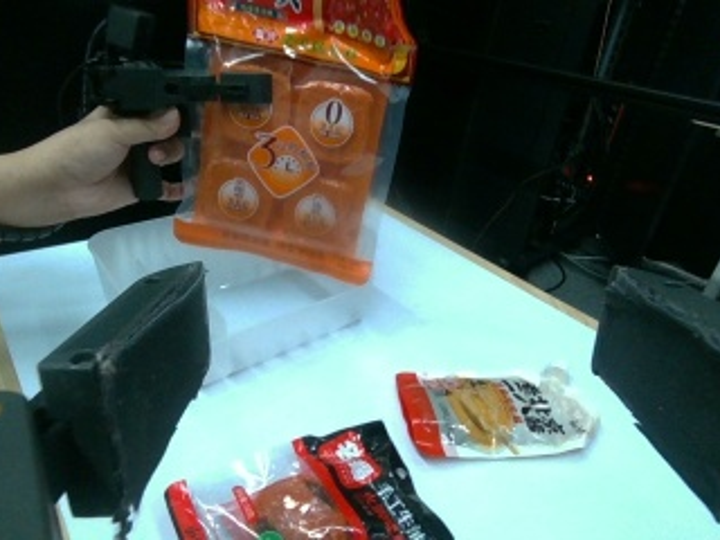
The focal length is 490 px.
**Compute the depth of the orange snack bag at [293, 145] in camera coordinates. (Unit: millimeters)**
~407 millimeters

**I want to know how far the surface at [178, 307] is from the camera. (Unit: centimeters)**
~7.8 centimeters

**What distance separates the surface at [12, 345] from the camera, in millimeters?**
~422 millimeters

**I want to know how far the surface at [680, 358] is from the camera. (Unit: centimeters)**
~7.3 centimeters

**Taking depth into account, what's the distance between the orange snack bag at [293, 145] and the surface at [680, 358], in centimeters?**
~36.9 centimeters

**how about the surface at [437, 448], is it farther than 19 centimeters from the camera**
yes

